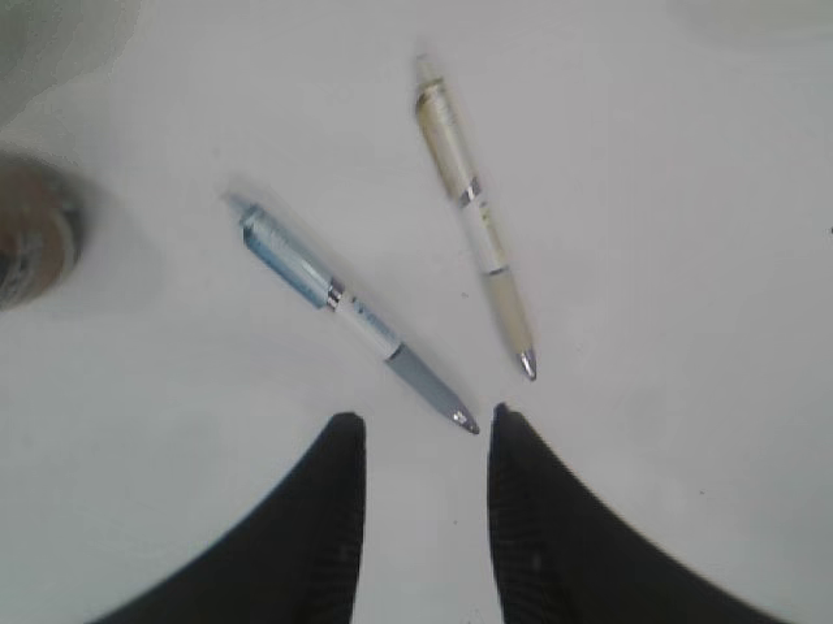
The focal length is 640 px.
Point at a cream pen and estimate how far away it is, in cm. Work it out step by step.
Location: (473, 216)
Edge pixels: (416, 62), (530, 379)
Apparent size = sqrt((530 - 416)**2 + (379 - 62)**2) = 337 px
Real size ~ 14.6 cm
Depth = focal length * real size / apparent size = 640 * 14.6 / 337 = 27.7 cm
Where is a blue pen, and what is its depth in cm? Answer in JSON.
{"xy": [352, 313], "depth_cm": 27.0}
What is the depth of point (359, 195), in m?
0.27
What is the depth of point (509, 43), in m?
0.27
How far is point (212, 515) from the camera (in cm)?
27.5
